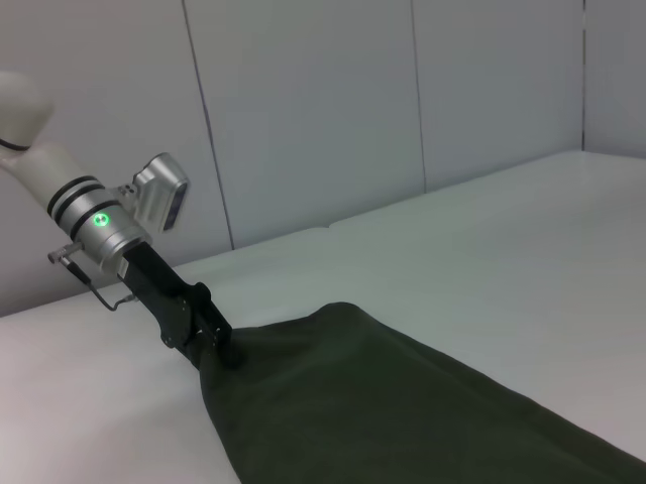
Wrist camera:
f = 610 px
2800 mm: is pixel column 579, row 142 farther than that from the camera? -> No
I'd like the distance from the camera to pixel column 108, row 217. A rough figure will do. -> Roughly 602 mm
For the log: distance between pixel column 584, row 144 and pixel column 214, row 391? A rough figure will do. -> Roughly 994 mm
